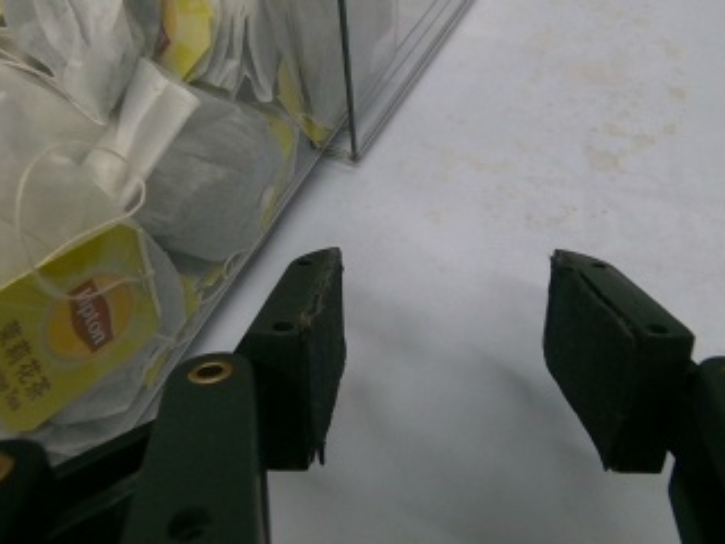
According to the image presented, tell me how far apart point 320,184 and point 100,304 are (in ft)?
0.26

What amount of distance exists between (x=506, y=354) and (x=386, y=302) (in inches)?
1.30

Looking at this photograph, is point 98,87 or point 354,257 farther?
point 354,257

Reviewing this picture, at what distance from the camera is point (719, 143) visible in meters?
0.15

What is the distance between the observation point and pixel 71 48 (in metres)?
0.09

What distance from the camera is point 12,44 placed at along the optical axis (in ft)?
0.31

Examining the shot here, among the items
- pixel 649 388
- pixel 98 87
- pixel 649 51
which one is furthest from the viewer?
pixel 649 51

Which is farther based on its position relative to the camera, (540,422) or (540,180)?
(540,180)

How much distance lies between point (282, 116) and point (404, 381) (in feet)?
0.24

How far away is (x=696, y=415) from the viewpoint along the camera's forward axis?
5.9cm

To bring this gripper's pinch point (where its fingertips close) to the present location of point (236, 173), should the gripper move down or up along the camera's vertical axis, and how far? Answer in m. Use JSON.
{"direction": "up", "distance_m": 0.029}

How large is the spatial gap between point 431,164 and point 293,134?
0.148ft

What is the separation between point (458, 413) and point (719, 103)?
15.1cm

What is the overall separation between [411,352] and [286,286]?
4.6cm

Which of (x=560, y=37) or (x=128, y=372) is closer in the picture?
(x=128, y=372)

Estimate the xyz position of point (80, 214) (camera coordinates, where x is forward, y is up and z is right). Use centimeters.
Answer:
(8.1, 0.9, -4.4)

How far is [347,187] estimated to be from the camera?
15.2cm

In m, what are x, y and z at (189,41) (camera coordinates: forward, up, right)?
(0.103, 0.047, -0.035)

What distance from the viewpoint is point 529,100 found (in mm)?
170

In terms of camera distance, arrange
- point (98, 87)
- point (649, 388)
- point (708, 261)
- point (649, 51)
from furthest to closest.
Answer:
point (649, 51) > point (708, 261) > point (98, 87) > point (649, 388)

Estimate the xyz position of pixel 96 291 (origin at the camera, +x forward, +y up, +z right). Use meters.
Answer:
(0.087, -0.003, -0.045)

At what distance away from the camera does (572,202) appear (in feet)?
0.47

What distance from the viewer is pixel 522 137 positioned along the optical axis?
160mm

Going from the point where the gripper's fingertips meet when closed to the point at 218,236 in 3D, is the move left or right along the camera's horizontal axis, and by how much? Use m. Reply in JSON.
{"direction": "left", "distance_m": 0.051}

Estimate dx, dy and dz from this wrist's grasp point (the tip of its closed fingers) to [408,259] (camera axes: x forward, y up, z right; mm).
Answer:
(24, 10, -6)

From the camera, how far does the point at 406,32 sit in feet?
0.64

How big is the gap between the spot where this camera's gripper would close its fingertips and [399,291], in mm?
21
